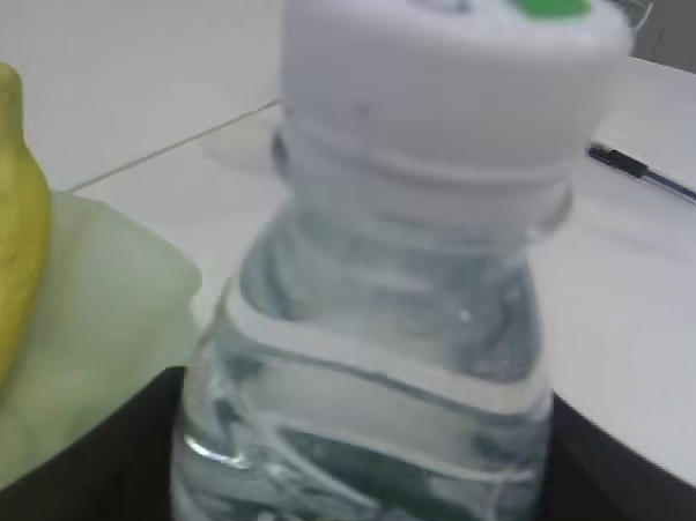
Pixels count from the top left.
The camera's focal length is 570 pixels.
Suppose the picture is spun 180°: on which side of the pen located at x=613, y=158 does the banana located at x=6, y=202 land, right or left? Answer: right
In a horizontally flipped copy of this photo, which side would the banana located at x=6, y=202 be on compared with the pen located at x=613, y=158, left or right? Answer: right
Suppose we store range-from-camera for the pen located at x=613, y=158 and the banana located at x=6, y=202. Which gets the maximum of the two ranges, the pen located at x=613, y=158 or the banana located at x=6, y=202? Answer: the pen
